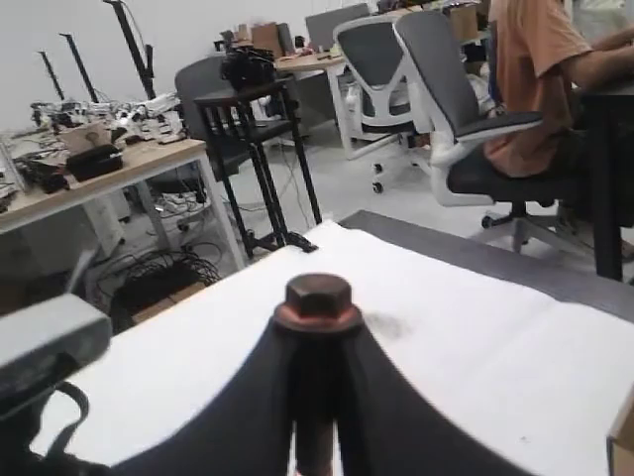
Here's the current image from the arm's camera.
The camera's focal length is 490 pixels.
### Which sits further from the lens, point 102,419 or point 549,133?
Between point 549,133 and point 102,419, the object deeper in the scene is point 549,133.

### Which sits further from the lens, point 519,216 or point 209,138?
Between point 209,138 and point 519,216, the object deeper in the scene is point 209,138.

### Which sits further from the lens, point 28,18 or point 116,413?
Between point 116,413 and point 28,18, the object deeper in the scene is point 28,18.

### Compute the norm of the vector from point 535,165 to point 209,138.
The segment joining point 535,165 and point 209,138 has a length of 1.52 meters.

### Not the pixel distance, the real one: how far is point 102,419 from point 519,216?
Measured point to point, point 102,419 and point 519,216 are 1.87 meters apart.

